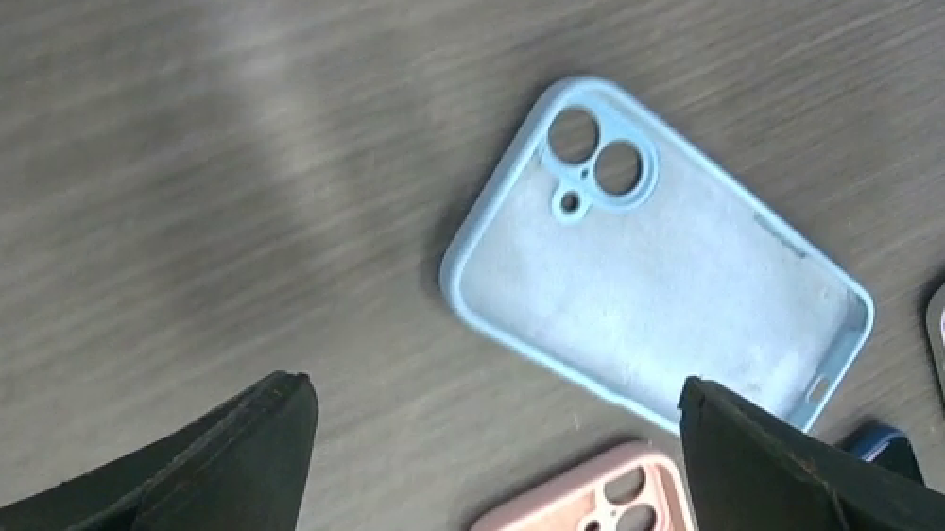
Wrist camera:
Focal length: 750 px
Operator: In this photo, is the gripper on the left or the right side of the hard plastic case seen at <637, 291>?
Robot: Left
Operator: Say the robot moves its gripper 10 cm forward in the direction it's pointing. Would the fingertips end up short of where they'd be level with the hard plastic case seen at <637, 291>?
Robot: No
